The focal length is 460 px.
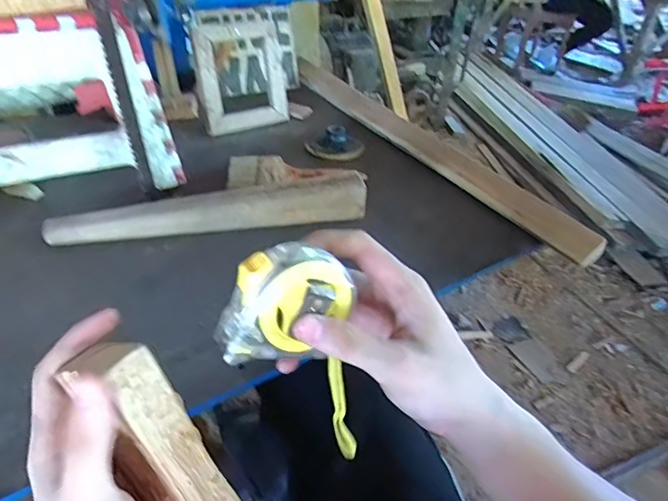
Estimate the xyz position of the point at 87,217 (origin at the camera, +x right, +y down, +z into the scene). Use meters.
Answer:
(-0.274, -0.037, 0.514)

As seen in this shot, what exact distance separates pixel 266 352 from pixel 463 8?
2.346m

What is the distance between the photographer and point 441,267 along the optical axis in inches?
25.09

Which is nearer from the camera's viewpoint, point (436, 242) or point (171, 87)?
point (436, 242)

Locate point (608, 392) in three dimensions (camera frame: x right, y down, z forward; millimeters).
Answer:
(751, 390, 1267)

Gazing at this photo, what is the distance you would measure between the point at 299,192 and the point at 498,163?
1873mm

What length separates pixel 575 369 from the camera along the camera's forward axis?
134.9 cm

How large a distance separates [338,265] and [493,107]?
2495 millimetres

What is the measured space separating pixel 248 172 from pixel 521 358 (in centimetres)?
108.0

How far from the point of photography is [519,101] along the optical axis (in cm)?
253.7

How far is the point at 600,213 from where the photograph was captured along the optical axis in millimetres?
1779

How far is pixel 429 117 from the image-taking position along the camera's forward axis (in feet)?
7.702

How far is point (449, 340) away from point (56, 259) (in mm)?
432

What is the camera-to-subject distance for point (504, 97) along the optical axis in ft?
8.553

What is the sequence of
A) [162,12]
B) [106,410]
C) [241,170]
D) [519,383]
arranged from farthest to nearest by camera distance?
1. [519,383]
2. [241,170]
3. [162,12]
4. [106,410]

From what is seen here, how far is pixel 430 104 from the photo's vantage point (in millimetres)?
2289

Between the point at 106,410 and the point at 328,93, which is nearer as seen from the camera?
the point at 106,410

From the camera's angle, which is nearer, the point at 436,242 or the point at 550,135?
the point at 436,242

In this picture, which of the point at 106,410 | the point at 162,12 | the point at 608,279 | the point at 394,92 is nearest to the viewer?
the point at 106,410

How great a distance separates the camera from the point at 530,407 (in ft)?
4.015

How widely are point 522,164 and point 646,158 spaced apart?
613 mm

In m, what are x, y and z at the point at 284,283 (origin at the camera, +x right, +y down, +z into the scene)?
(-0.027, 0.018, 0.251)

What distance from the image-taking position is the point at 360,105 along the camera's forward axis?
0.817 metres
